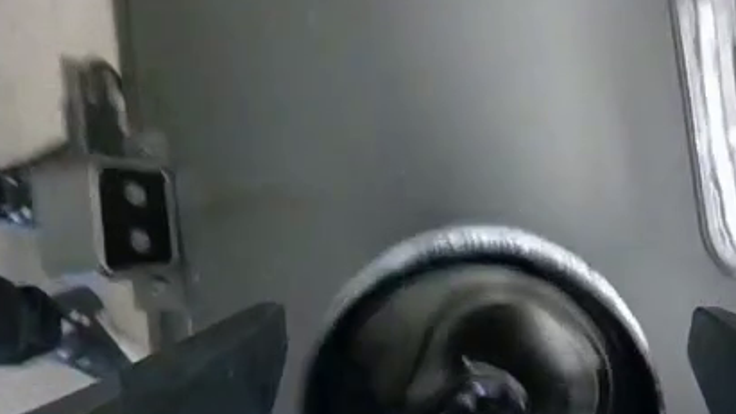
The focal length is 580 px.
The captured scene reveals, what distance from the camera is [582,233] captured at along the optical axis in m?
0.227

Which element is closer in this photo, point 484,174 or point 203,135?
point 484,174

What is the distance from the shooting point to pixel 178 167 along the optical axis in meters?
0.268

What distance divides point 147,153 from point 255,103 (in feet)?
0.168

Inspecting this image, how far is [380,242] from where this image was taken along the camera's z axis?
0.246m

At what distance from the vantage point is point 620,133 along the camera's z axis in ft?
0.737

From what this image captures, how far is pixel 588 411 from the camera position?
8.2 cm

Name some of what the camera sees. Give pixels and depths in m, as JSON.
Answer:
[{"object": "loose silver can", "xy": [477, 380], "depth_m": 0.084}]

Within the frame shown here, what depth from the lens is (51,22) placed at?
1.318m

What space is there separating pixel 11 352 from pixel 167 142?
916 millimetres

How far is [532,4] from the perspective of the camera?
0.766ft

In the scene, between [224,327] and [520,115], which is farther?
[520,115]

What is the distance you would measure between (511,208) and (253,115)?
0.390 feet

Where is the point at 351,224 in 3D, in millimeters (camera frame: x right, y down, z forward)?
(-6, 8, 249)

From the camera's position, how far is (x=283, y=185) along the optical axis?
25.7 cm

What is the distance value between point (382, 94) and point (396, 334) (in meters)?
0.172

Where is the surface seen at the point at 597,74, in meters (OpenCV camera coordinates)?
(0.094, -0.054, 0.227)
